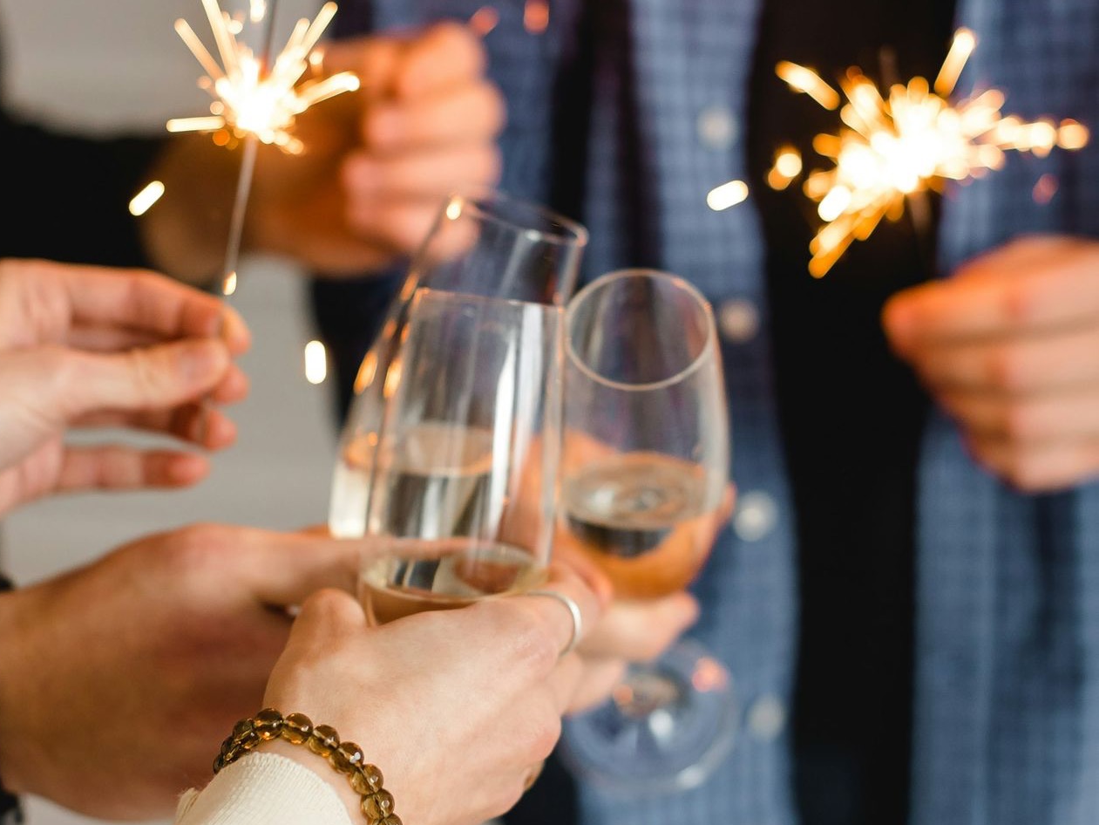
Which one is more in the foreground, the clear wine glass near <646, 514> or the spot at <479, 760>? the spot at <479, 760>
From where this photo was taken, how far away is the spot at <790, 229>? 78.7 cm
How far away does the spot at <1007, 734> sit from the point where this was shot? 76.5 cm
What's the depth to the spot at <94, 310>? 64.4 cm
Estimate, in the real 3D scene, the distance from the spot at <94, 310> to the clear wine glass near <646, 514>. 22.7 cm
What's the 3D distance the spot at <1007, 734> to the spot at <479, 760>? 37.5 cm
